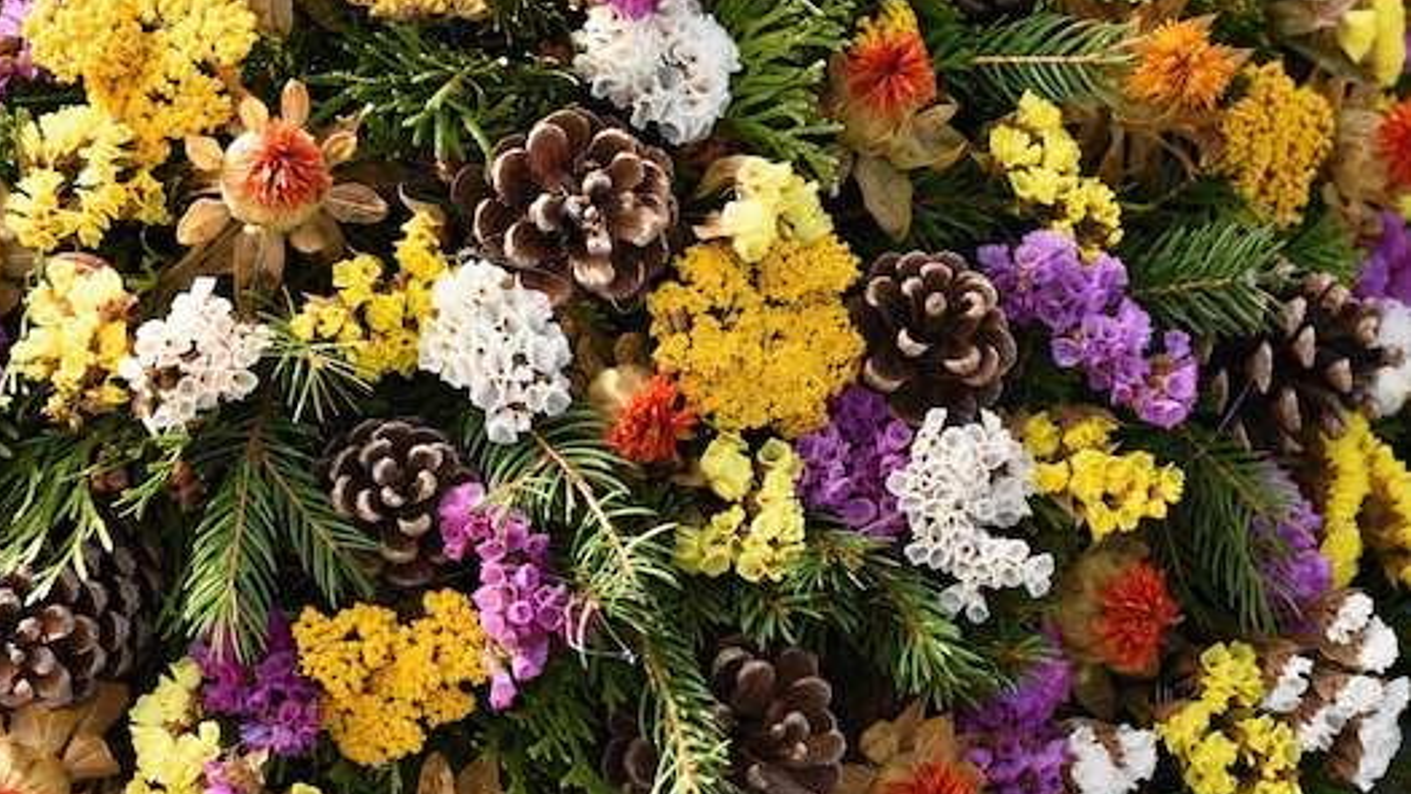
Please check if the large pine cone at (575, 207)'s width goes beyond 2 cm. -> Yes.
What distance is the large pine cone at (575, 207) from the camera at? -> The estimated depth of the large pine cone at (575, 207) from the camera is 57.6 cm.
